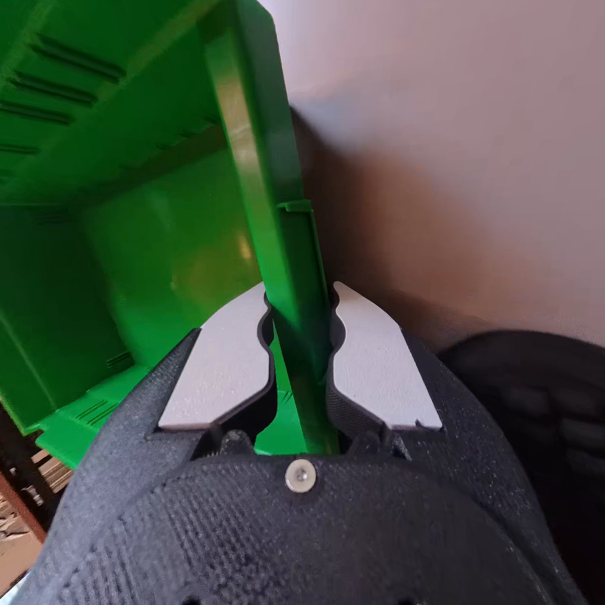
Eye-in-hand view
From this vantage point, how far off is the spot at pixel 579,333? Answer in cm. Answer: 10.5 centimetres
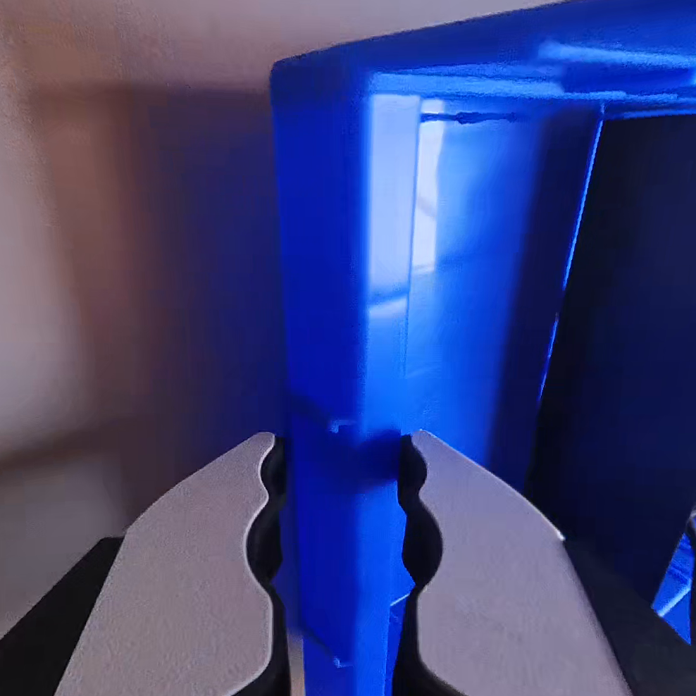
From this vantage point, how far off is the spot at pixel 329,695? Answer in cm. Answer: 15.1 centimetres
